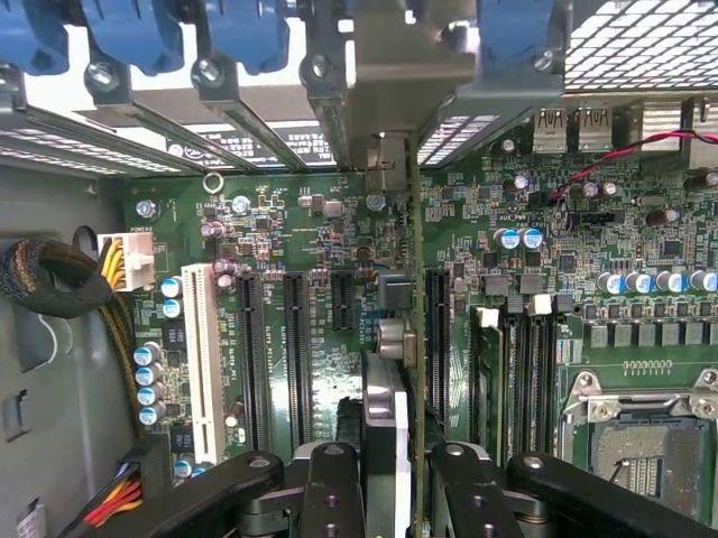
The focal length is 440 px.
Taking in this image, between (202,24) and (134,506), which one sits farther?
(134,506)

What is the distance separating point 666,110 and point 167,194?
19.8 cm

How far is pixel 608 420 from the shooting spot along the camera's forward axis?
0.197 metres

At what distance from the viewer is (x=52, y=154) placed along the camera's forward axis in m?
0.126

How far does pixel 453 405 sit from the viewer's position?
0.198 meters

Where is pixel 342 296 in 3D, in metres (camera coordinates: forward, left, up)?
(0.191, 0.007, -0.010)

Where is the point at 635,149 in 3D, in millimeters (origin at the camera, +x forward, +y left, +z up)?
(159, -101, 45)

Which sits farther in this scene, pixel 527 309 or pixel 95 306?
pixel 527 309

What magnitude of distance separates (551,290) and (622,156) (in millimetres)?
61

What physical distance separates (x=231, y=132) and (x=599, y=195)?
0.148 m

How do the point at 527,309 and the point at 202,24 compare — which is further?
the point at 527,309

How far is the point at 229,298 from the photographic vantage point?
7.63 inches

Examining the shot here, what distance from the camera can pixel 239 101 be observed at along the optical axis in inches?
3.36

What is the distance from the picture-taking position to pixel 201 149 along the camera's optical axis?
5.37 inches

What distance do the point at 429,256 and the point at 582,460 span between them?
0.387ft

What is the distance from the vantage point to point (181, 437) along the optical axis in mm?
198

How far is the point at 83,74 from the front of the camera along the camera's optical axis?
8.1cm
